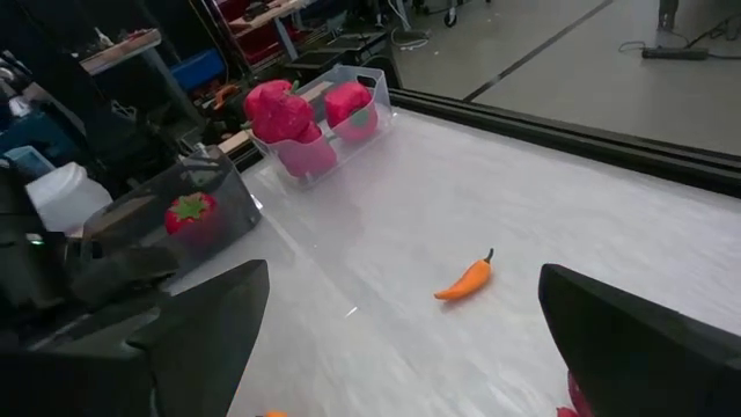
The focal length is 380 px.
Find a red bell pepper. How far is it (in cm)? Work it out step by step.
Pixel: (349, 100)
Opposite edges: (342, 83), (359, 140)
Size in pixels = √((359 - 342)² + (140 - 83)²) = 59 px
True size ≈ 8.7 cm
Distance from the camera = focal length · true size / size in pixels = 380 · 8.7 / 59 = 56.0 cm
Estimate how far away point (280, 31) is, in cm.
322.7
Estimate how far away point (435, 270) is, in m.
0.338
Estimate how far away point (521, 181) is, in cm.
38.6
